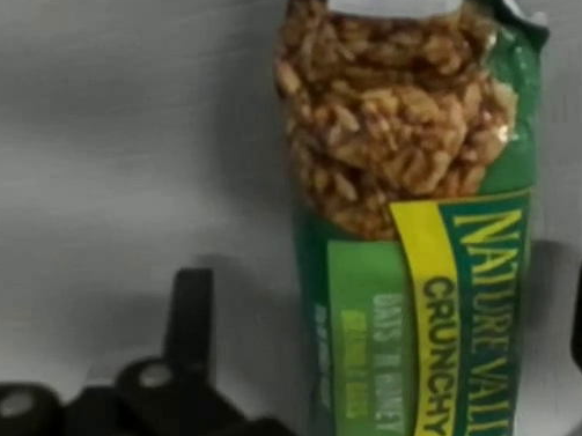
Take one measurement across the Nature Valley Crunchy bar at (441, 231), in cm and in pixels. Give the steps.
Actual size ≈ 4.0 cm
Edge pixels: (298, 220), (527, 239)
Size in pixels = sqrt((527 - 298)^2 + (239 - 220)^2) = 230 px
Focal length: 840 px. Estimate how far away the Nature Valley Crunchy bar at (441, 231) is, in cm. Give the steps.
Depth = focal length * actual size / size in pixels = 840 * 4.0 / 230 = 14.6 cm
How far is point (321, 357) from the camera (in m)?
0.160
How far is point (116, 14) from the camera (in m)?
0.156
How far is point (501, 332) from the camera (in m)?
0.156
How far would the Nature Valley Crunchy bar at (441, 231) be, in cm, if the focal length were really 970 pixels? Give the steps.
Depth = focal length * actual size / size in pixels = 970 * 4.0 / 230 = 16.9 cm
